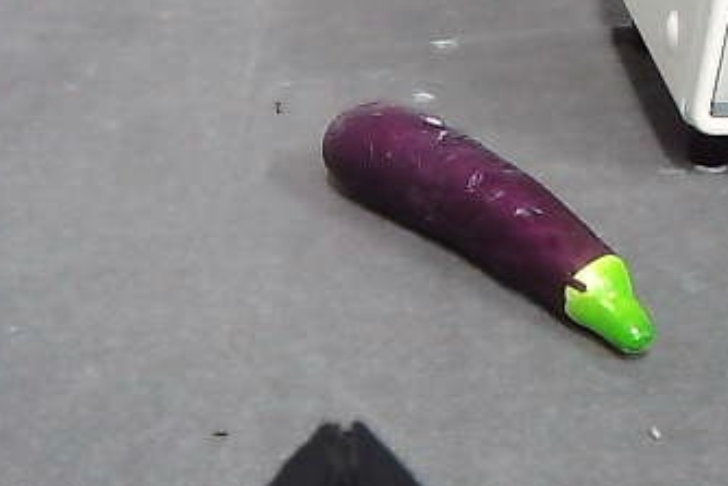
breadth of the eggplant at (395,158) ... 0.04 meters
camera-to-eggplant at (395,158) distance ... 0.39 meters
